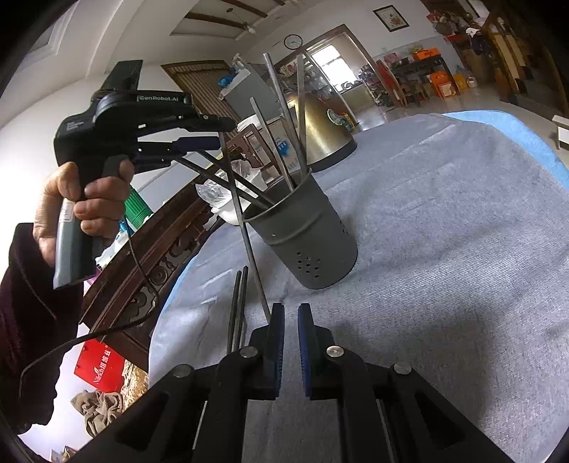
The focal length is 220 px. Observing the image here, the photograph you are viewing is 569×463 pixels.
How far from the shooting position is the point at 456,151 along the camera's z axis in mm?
240

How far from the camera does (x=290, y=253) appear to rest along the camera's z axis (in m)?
0.207

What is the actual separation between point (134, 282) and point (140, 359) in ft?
0.756

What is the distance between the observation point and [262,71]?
2239mm

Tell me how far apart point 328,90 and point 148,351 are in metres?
4.750

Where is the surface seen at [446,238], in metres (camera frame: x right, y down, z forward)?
(0.150, -0.011, 0.167)

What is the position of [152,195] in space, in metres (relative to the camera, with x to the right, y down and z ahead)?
(-1.159, -0.468, 1.566)

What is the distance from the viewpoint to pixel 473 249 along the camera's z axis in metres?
0.137

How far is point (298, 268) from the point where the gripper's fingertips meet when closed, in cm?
9.1

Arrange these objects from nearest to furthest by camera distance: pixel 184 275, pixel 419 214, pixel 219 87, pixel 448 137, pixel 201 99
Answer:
pixel 419 214
pixel 448 137
pixel 184 275
pixel 201 99
pixel 219 87

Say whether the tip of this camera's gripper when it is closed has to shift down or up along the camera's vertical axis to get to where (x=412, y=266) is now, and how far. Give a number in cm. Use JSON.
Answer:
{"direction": "up", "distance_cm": 2.2}

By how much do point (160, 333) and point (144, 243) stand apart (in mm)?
319

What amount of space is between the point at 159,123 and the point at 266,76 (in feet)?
10.265

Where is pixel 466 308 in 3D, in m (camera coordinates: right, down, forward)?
(0.127, 0.041, 0.113)

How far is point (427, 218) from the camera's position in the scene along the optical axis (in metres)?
0.200

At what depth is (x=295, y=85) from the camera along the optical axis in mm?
3341

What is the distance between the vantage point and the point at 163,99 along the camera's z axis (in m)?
0.120

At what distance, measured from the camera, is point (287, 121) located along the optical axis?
179 millimetres

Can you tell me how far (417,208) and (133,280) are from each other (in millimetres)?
702

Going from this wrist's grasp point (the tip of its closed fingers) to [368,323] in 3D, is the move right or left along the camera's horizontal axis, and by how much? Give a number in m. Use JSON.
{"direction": "right", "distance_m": 0.065}

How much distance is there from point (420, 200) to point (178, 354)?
429 mm

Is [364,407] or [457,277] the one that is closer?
[364,407]

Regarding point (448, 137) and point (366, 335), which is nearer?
point (366, 335)

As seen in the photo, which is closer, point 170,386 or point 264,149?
point 170,386

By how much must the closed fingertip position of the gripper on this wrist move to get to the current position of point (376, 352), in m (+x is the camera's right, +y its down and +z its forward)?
(0.064, 0.039, 0.011)

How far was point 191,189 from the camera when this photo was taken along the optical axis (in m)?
0.766

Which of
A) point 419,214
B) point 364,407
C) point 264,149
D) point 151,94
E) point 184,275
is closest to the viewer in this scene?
point 364,407
